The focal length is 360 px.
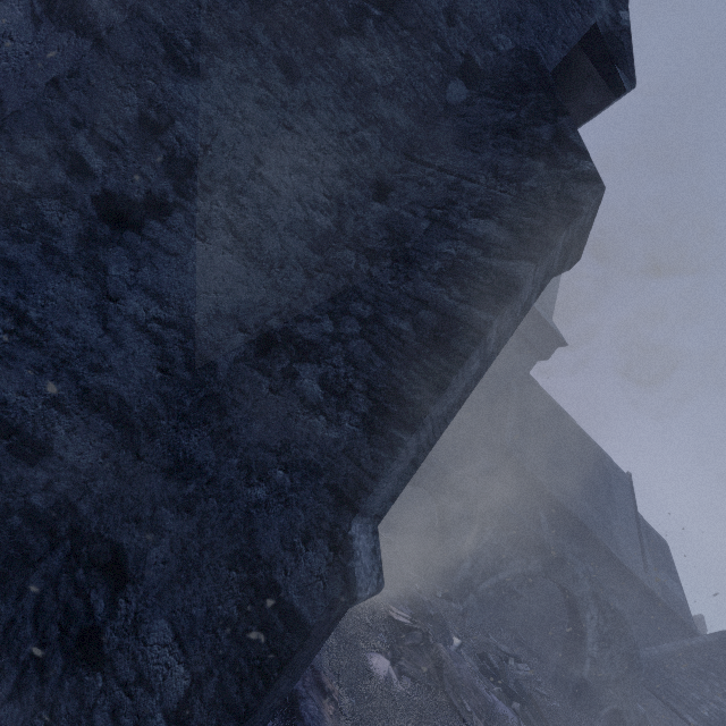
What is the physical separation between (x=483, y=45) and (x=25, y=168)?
3660 mm

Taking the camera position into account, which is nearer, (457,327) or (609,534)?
(457,327)

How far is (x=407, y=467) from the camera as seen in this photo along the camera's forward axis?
2.32 metres

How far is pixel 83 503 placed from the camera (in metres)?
2.39

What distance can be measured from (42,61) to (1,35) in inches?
10.7

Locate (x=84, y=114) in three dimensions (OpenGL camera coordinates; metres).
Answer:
(-1.86, 1.66, -2.42)

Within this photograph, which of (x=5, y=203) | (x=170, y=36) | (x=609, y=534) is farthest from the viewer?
(x=609, y=534)

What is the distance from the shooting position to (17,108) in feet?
7.57

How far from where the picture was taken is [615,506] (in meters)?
23.2

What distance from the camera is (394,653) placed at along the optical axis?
660 centimetres

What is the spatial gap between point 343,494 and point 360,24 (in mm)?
3533

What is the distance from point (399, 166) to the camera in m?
2.98

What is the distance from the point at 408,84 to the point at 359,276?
1761mm

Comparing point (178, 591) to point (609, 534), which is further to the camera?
point (609, 534)

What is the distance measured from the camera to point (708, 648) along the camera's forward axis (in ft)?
64.7

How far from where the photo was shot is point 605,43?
3510mm

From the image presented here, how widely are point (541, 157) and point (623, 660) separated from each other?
68.6ft

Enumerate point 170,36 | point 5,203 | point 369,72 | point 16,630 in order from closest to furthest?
point 16,630
point 5,203
point 170,36
point 369,72

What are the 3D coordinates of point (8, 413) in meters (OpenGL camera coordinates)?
(-2.27, -0.32, -2.32)

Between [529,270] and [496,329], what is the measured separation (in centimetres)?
41

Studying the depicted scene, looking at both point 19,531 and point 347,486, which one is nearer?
point 347,486

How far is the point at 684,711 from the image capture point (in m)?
16.3

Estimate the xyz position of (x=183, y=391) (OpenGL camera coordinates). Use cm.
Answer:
(-126, -20, -254)
